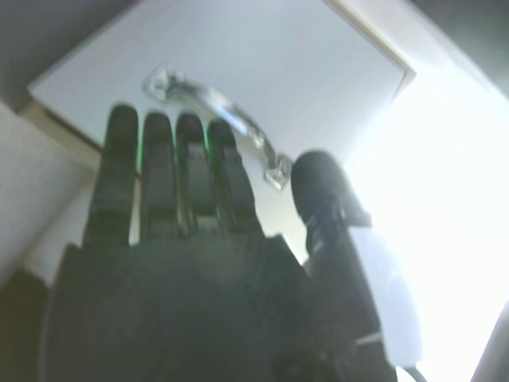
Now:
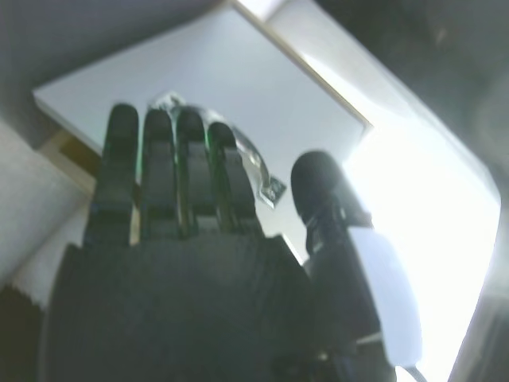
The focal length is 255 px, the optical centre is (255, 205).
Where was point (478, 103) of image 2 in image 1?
out of view
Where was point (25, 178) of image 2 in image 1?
[13, 150]
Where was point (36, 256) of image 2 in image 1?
[44, 237]
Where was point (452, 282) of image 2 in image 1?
[490, 253]
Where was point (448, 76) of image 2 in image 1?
[492, 20]
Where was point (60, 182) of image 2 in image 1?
[57, 155]
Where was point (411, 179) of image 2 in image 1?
[448, 141]
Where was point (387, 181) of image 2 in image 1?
[421, 143]
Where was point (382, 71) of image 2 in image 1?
[415, 16]
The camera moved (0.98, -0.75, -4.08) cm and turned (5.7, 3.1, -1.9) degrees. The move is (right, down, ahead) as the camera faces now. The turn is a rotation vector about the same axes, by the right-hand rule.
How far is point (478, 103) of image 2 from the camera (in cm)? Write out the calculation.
Match in image 1: out of view, so can't triangulate
Depth by eye ~ 60.5 cm
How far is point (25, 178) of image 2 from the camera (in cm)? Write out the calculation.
Match in image 1: (13, 150)
Lens distortion: too large to triangulate
Depth by eye ~ 24.0 cm
